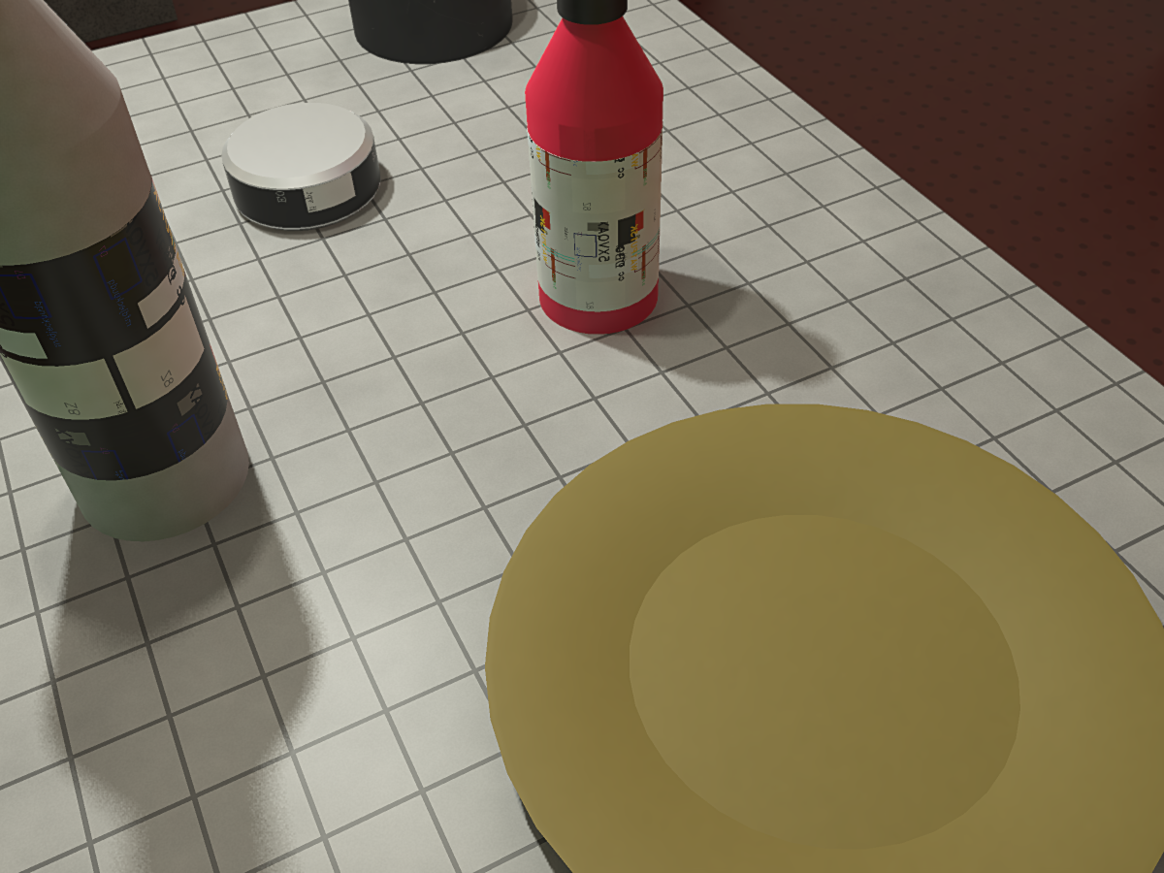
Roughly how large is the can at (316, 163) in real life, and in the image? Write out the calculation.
Real size ~ 8.1 cm
Endpoints: (228, 179), (375, 153)
Size in pixels = sqrt((375 - 228)**2 + (179 - 153)**2) = 149 px
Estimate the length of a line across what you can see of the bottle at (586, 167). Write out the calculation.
Real size ~ 6.0 cm
Endpoints: (530, 167), (661, 167)
Size in pixels = 661 - 530 = 131 px
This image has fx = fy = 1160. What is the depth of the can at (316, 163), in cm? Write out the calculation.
Distance = focal length * real size / size in pixels = 1160 * 8.1 / 149 = 63.1 cm
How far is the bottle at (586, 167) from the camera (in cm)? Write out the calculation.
Distance = focal length * real size / size in pixels = 1160 * 6.0 / 131 = 53.1 cm
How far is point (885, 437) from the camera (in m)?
0.509
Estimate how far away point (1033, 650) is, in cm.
44.2
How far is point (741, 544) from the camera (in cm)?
48.4
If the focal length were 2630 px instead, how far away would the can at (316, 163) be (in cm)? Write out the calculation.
Distance = focal length * real size / size in pixels = 2630 * 8.1 / 149 = 143.0 cm
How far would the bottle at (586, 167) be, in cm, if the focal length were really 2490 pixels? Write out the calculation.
Distance = focal length * real size / size in pixels = 2490 * 6.0 / 131 = 114.0 cm
